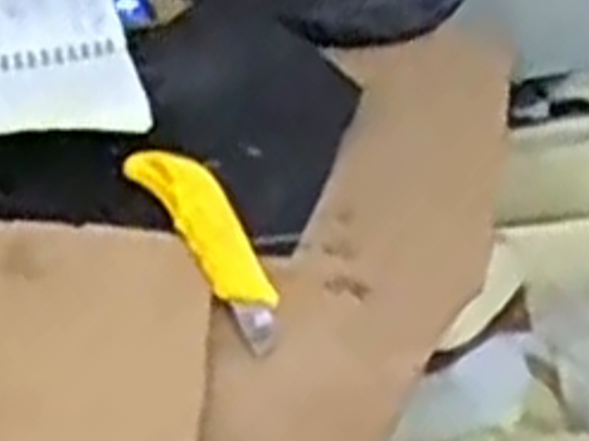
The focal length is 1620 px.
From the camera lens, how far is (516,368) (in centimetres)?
143.0

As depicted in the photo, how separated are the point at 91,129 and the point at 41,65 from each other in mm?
88

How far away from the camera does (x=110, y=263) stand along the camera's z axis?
860mm

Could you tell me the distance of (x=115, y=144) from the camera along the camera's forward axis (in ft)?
3.05

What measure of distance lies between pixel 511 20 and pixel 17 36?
2.843ft

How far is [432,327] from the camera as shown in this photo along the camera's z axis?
2.878ft

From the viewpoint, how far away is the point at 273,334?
2.759 ft

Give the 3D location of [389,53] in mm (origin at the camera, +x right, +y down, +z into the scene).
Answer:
(59, -103, 997)

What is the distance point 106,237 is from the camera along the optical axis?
0.87 metres

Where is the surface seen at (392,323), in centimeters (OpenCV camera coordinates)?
(5.2, 5.5, 86.4)

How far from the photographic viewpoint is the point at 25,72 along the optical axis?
983mm

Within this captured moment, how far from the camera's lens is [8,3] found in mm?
1056

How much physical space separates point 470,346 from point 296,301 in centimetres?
53.1

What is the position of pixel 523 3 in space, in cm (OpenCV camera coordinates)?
(25.0, -23.7, 176.2)

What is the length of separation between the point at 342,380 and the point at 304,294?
0.07 m

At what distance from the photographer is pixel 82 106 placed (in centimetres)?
94.0
